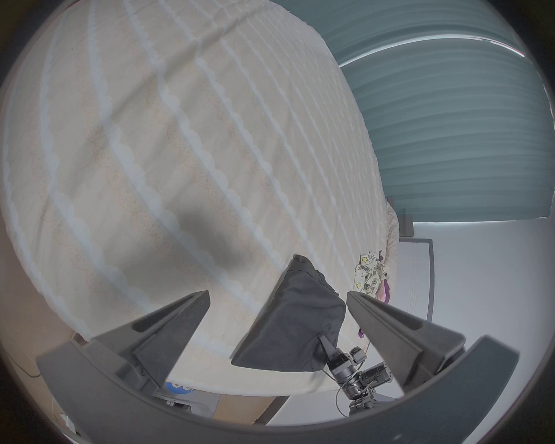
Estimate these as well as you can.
### Distance, the surface at (278, 267) to the surface at (376, 278)?
Around 21.4 inches.

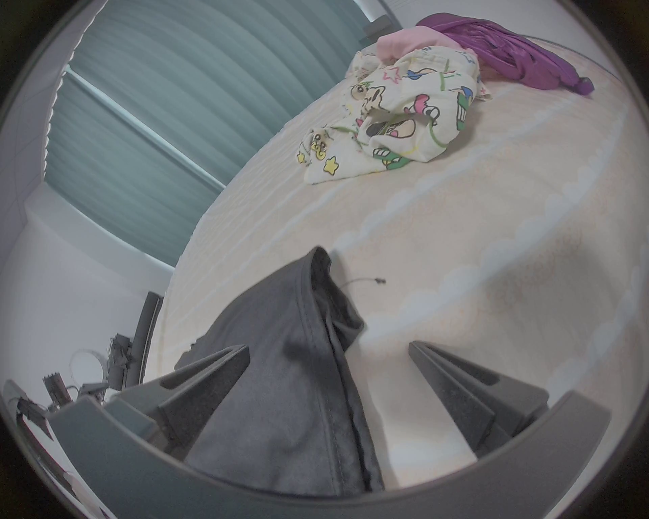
### Distance, the surface at (397, 389) to the surface at (422, 198)?
Around 5.0 inches.

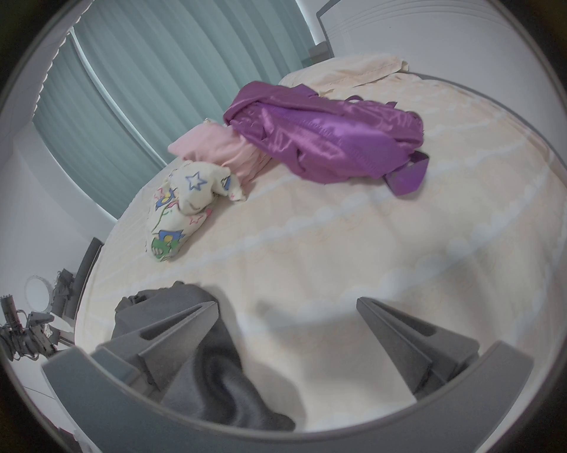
### Distance, the surface at (269, 91) to the surface at (350, 115)?
Around 3.9 inches.

